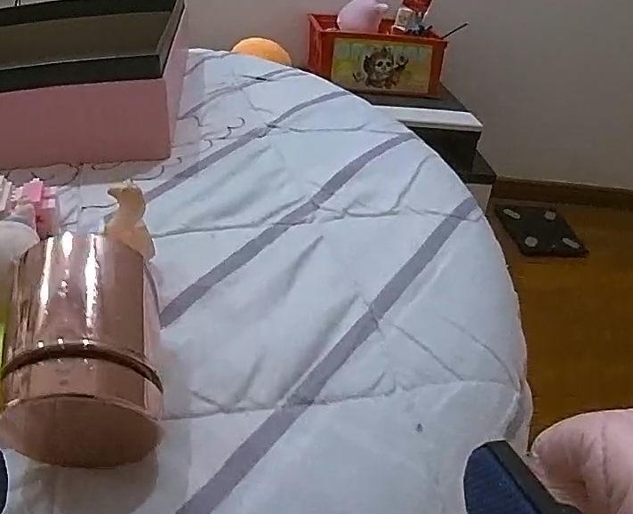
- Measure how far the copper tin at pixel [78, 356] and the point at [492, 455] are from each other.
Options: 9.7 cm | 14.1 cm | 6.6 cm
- 9.7 cm
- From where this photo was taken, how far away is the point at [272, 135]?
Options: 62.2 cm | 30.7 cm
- 30.7 cm
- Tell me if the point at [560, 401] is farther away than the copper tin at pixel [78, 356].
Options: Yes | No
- Yes
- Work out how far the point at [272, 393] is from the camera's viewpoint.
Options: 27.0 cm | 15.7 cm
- 15.7 cm
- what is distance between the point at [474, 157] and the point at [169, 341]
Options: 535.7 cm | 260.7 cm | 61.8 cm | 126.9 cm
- 126.9 cm
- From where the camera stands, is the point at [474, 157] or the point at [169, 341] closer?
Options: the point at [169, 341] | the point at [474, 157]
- the point at [169, 341]
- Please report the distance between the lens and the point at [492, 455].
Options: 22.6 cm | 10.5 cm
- 10.5 cm
